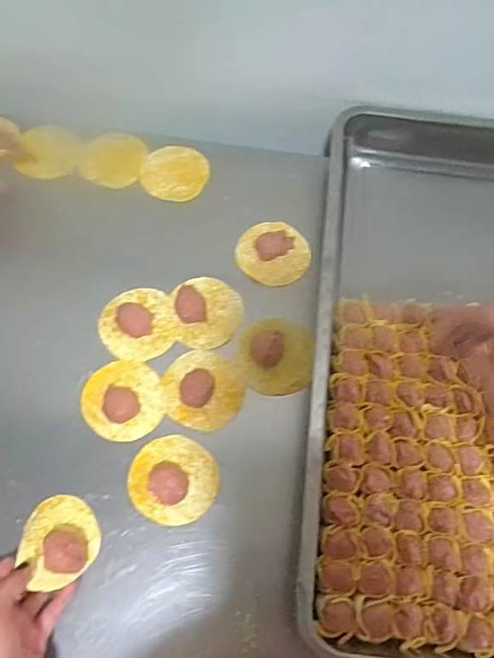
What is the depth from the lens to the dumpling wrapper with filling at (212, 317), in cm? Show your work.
Edges: (206, 276), (206, 349)
Real size across the line of sight ~ 7.9 cm
Size in the image = 349 - 276 = 73 px
Focal length ~ 520 px
Depth = focal length * real size / size in the image = 520 * 7.9 / 73 = 56.3 cm
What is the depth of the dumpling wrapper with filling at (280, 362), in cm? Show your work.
Edges: (275, 319), (275, 396)
Real size across the line of sight ~ 8.1 cm
Size in the image = 396 - 319 = 77 px
Depth = focal length * real size / size in the image = 520 * 8.1 / 77 = 54.7 cm
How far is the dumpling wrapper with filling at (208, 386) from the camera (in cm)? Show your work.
Edges: (162, 387), (245, 387)
Real size across the line of sight ~ 8.4 cm
Size in the image = 245 - 162 = 83 px
Depth = focal length * real size / size in the image = 520 * 8.4 / 83 = 52.6 cm
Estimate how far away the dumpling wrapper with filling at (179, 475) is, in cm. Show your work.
Edges: (126, 481), (220, 481)
Real size across the line of sight ~ 8.8 cm
Size in the image = 220 - 126 = 94 px
Depth = focal length * real size / size in the image = 520 * 8.8 / 94 = 48.7 cm
